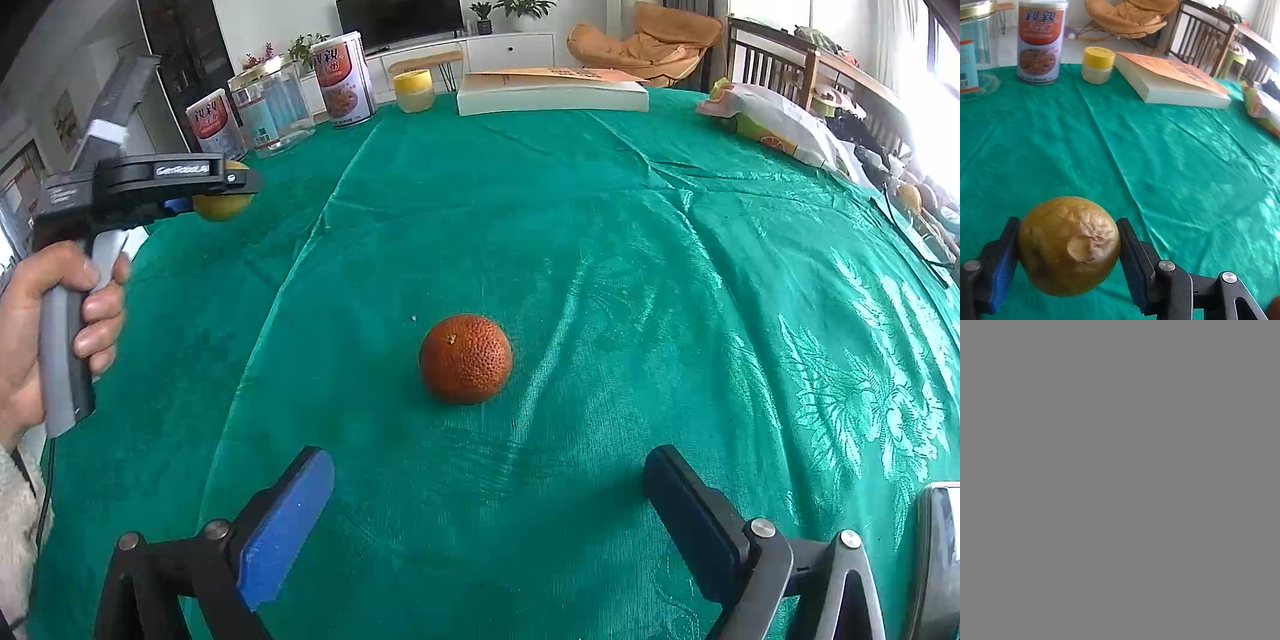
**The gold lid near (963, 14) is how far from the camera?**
Around 6.1 inches.

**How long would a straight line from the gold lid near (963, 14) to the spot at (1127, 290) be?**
Around 12.0 inches.

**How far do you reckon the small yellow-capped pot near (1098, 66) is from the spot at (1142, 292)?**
Around 11.8 inches.

